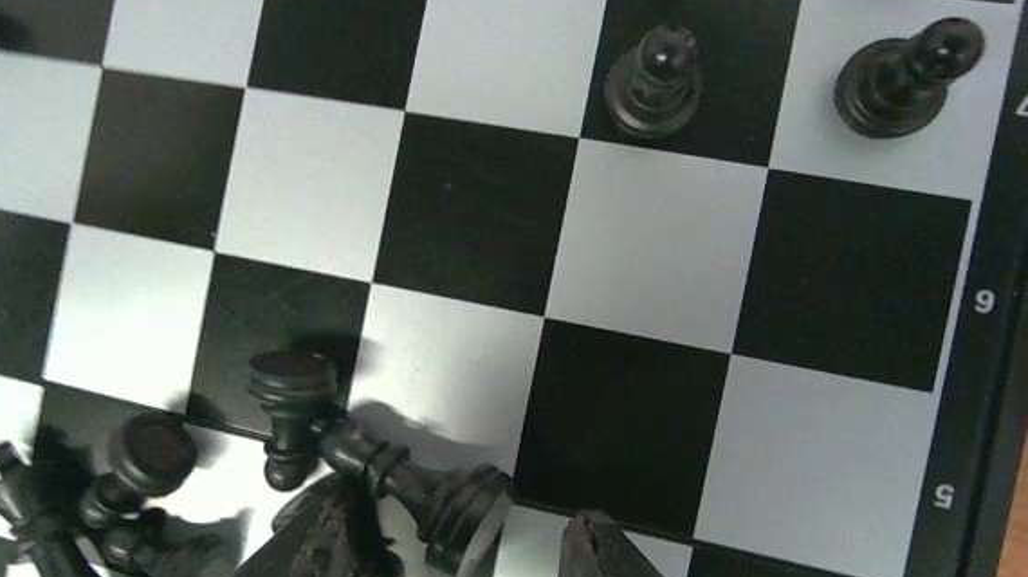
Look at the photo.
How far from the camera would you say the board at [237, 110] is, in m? 0.133 metres.
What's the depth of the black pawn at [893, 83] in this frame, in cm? 10.5 centimetres.
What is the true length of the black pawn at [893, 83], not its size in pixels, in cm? 2.1 centimetres.
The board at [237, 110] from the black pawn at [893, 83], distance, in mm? 111 millimetres.
